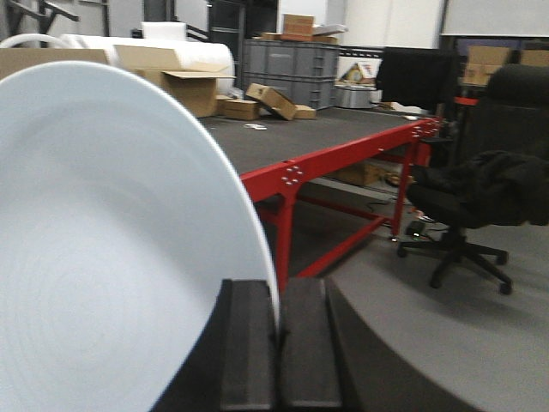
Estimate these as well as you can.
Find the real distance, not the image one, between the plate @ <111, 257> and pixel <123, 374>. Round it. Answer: Straight line: 4cm.
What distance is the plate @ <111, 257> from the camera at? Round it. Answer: The depth is 17cm.
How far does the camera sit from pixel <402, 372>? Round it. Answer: It's about 7cm away.
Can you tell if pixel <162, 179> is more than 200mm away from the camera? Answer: no
